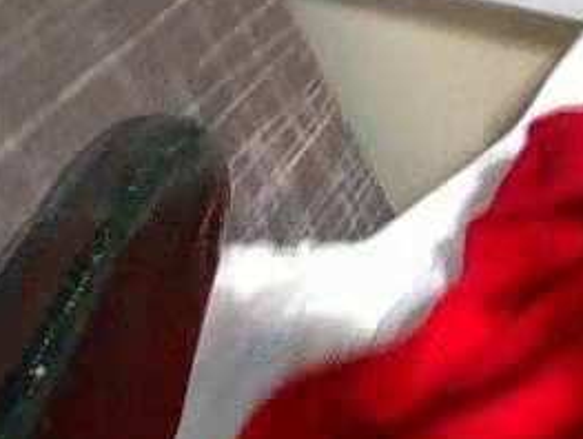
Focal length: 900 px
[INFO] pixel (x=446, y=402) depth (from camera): 17.5 cm
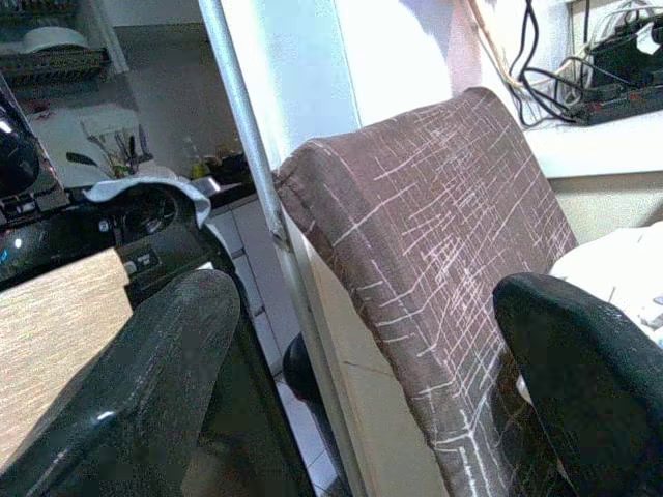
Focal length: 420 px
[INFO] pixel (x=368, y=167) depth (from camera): 31.5 cm
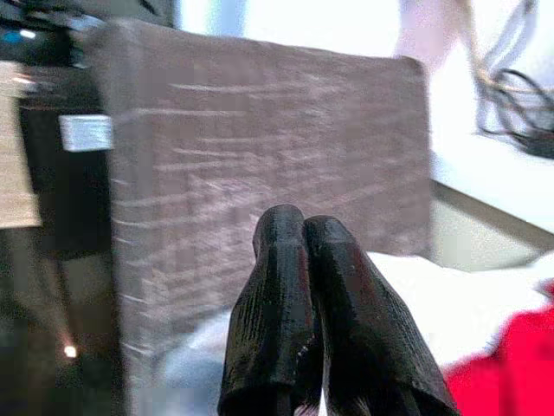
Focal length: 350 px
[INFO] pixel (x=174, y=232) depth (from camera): 25.4 cm
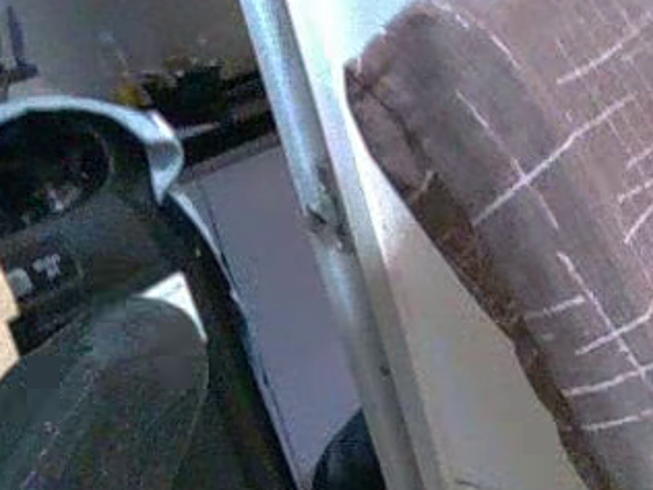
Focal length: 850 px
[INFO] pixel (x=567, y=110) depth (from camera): 28.3 cm
